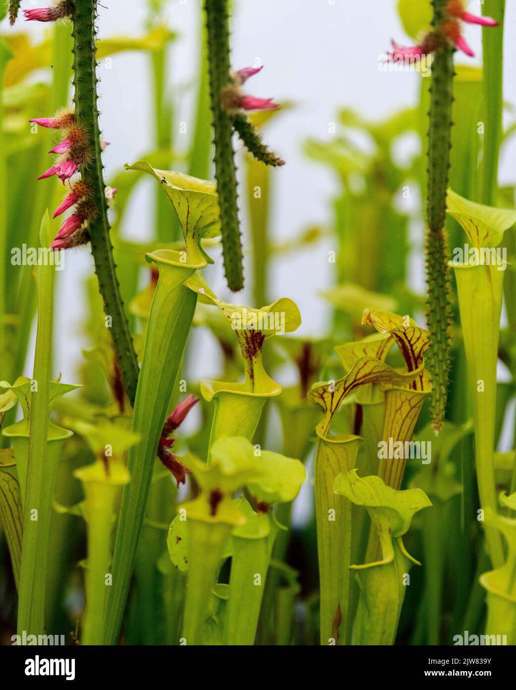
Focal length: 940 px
The range from the camera to the drooping flower head at column 169, row 442 is 94 cm.
From where the picture was taken, the bristly stem at column 255, row 142 is about 80 cm away.
Measured from the camera, the yellow-green pitcher tube at column 151, row 415 is 88 cm away.
Going straight from the yellow-green pitcher tube at column 151, row 415 to the drooping flower head at column 169, row 442 covers 7 cm.
Seen from the camera, the spot at pixel column 36, row 458 lies at a depth of 87 cm.
From the look of it, the spot at pixel column 228, row 175 is 78 cm from the camera.
A straight line from the spot at pixel column 228, row 175 to the bristly stem at column 255, row 142 would be 4 cm long.
